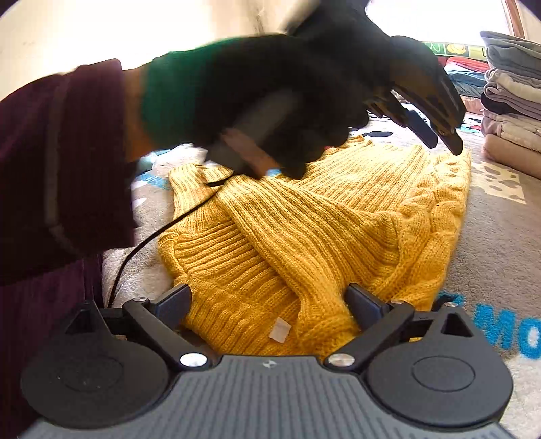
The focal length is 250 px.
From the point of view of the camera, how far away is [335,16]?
9.9 cm

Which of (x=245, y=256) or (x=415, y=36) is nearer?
(x=245, y=256)

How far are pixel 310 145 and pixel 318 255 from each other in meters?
0.067

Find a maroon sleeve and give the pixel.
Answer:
(61, 168)

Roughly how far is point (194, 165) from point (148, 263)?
10.25 inches

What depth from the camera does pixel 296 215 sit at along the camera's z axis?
0.199m

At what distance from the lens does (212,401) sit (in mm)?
42

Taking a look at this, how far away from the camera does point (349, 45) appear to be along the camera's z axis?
10.4 centimetres

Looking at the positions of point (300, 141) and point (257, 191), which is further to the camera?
point (257, 191)

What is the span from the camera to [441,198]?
0.181 metres

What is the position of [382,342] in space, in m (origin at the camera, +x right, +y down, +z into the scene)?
(0.034, 0.034, 0.063)

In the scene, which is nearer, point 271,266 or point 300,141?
point 300,141

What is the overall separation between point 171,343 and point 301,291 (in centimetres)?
8.4

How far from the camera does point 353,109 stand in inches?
4.92

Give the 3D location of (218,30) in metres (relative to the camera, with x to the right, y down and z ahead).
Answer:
(-0.434, -1.744, 1.683)

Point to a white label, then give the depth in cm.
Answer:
[280,330], 12.3 cm

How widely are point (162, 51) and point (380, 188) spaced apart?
201.4 centimetres

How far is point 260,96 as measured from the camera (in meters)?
0.121

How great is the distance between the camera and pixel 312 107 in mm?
122

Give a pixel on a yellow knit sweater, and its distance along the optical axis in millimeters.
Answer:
(304, 236), 173 millimeters

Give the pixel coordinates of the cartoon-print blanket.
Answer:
[500,230]
